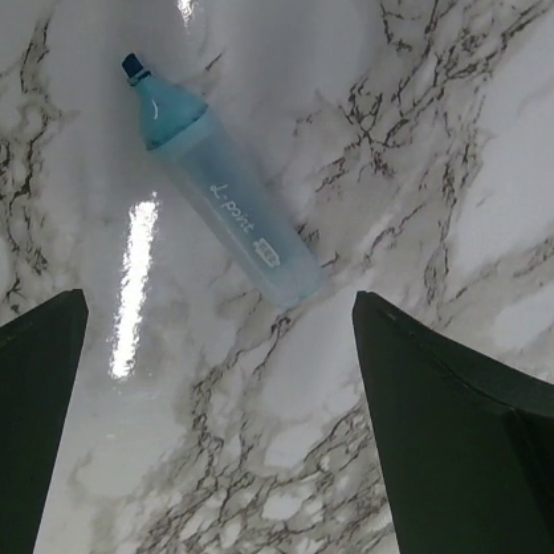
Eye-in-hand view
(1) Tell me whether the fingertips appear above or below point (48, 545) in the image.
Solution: Above.
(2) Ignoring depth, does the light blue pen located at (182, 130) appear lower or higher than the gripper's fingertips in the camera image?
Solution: Higher.
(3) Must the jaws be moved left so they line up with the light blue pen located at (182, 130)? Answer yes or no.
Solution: Yes.
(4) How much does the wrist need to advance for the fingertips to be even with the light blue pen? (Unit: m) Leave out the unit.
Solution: 0.042
